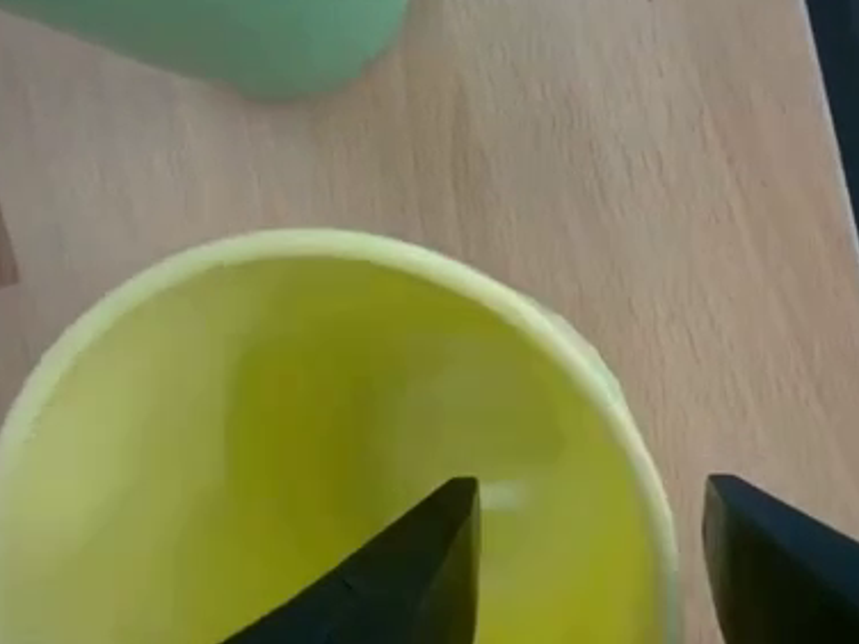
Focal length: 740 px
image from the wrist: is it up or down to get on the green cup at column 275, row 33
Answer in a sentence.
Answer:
Nudge it up.
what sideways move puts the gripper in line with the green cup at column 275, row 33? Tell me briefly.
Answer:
About 56 millimetres to the left.
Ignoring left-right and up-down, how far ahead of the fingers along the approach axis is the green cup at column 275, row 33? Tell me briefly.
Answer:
Around 49 millimetres forward.
